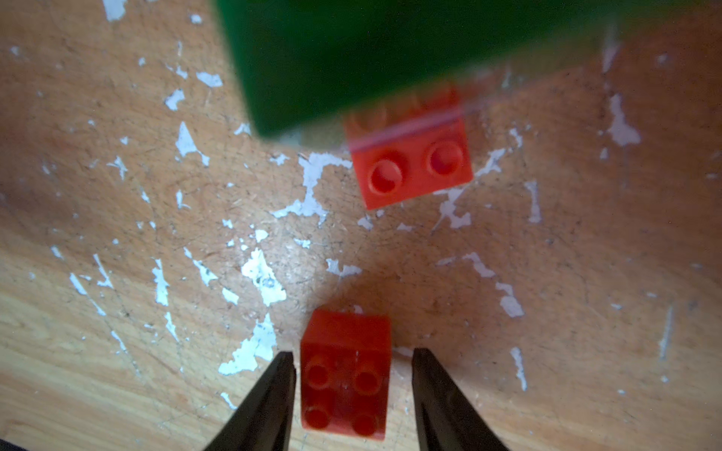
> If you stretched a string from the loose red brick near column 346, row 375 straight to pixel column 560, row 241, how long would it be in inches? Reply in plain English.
roughly 3.5 inches
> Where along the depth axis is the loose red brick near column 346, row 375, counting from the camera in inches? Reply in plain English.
Its depth is about 3.4 inches.
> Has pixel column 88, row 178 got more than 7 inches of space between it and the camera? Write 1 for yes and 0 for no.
0
